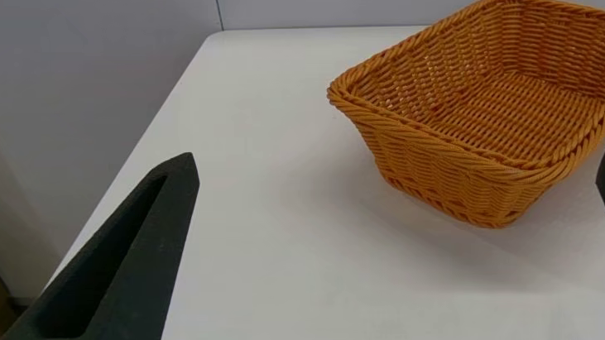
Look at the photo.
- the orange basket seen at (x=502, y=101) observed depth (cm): 53.6
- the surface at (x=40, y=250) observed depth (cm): 120.0
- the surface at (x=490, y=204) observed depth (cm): 37.4
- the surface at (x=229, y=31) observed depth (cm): 76.5
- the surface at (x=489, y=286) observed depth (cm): 35.8
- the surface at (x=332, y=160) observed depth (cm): 49.4
